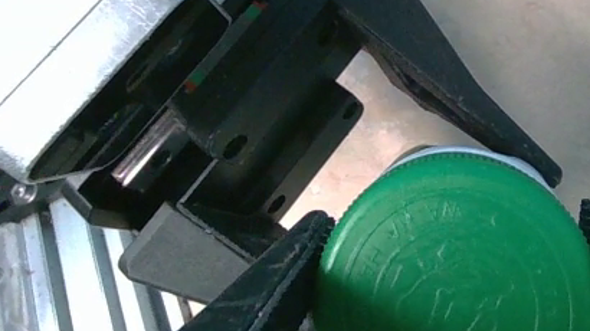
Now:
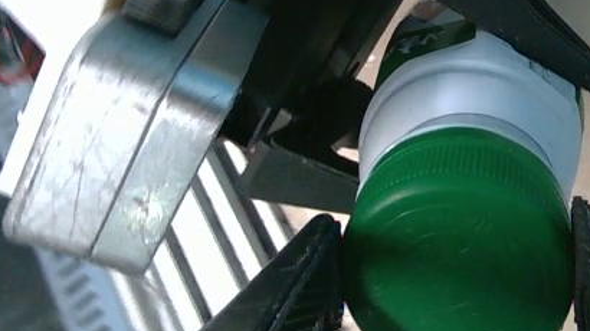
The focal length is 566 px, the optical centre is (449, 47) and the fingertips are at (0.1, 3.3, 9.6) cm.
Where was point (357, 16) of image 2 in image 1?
[295, 128]
